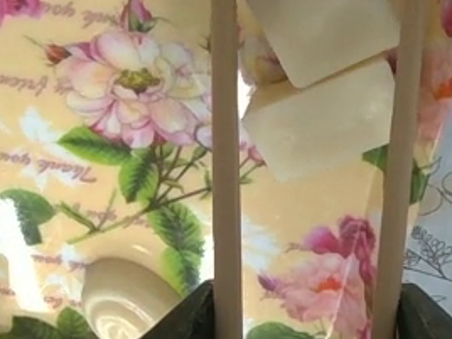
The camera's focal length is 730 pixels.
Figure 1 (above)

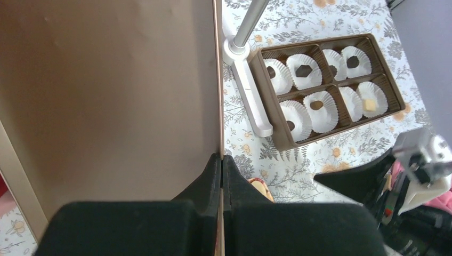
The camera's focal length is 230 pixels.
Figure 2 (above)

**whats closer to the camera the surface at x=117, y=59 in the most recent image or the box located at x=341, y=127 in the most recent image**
The surface at x=117, y=59 in the most recent image is nearer.

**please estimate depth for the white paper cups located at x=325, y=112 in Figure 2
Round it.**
51 centimeters.

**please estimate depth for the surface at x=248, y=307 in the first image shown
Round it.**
Maybe 23 centimeters.

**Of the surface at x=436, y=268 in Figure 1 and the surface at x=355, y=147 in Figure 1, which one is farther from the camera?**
The surface at x=436, y=268 in Figure 1 lies farther out.

